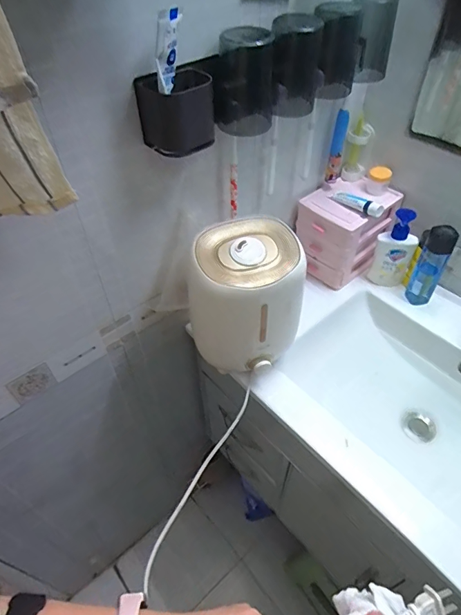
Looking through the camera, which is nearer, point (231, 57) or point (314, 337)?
point (231, 57)

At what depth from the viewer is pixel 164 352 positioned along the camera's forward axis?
79.4cm

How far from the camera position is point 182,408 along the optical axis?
967 millimetres

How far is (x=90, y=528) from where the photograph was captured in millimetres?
973

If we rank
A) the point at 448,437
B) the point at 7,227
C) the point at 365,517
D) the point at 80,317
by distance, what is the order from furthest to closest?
the point at 365,517, the point at 448,437, the point at 80,317, the point at 7,227

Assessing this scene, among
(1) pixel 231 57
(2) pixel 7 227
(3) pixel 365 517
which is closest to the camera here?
(2) pixel 7 227

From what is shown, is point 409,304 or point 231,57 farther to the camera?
point 409,304

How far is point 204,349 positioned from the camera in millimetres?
661

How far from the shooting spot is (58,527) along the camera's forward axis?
35.58 inches

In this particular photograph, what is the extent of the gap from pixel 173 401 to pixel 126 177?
562 mm

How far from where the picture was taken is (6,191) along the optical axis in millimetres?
390

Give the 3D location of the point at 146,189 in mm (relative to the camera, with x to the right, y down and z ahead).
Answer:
(-115, -162, 552)

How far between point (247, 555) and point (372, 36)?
1384mm

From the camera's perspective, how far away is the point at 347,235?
28.64 inches

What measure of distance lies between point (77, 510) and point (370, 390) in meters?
0.697

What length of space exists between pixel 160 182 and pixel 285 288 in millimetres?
227

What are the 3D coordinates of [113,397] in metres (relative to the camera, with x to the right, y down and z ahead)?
(-0.223, 0.171, 0.763)

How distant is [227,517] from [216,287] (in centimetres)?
105.5

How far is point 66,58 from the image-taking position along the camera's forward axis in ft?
1.244

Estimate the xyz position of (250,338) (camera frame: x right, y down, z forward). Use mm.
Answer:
(30, 46, 602)

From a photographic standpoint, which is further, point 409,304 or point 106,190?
point 409,304

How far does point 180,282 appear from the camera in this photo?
641 millimetres
